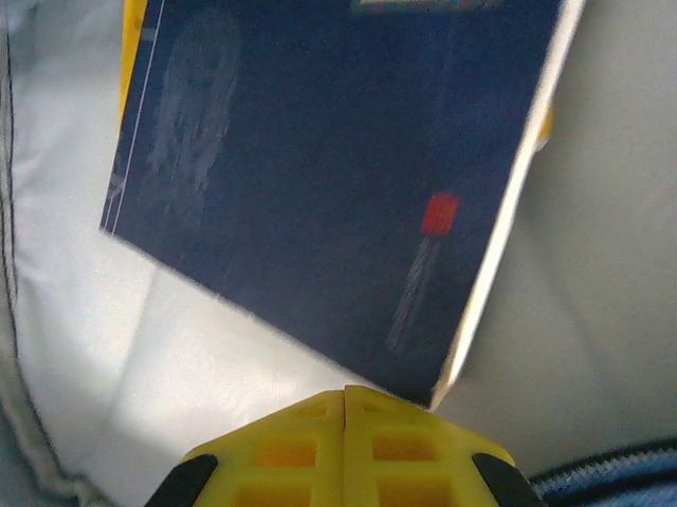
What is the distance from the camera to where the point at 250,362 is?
140 mm

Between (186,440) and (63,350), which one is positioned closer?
(186,440)

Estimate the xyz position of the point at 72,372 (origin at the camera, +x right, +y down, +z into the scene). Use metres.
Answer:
(-0.121, 0.054, 0.185)

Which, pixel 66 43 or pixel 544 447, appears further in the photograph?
pixel 66 43

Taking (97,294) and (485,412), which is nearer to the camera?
(485,412)

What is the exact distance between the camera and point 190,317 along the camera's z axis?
15.3cm

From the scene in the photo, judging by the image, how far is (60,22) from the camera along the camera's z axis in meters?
0.172

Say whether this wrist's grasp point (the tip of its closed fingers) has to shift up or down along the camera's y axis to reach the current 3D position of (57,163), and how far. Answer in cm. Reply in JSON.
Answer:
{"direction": "up", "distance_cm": 7.5}

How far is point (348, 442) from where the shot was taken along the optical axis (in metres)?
0.067

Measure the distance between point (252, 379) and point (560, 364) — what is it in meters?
0.093

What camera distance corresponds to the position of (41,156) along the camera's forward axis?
185 mm

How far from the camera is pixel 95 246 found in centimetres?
17.3

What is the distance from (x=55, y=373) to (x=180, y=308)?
0.289ft

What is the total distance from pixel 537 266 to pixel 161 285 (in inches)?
5.21

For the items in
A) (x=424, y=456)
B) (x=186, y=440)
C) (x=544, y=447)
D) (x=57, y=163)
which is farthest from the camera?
(x=57, y=163)

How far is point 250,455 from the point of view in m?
0.066

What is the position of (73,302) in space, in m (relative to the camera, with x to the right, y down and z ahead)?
(-0.118, 0.022, 0.181)

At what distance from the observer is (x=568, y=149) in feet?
0.318

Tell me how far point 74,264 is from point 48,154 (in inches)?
2.02

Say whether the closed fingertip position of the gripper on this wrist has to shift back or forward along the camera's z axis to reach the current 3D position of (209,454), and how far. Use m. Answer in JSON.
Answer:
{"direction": "back", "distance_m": 0.029}

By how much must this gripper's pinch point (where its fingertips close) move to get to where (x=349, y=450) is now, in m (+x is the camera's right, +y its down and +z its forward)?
(0.000, -0.004, -0.028)

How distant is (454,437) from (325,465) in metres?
0.022

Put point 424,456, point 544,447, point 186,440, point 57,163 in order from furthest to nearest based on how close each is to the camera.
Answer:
point 57,163 > point 186,440 > point 544,447 > point 424,456

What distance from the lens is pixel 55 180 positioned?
18.1 cm

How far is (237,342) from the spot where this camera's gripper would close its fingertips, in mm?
61

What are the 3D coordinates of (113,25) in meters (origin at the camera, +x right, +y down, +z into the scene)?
(-0.087, -0.088, 0.157)

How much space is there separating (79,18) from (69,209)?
3.09 inches
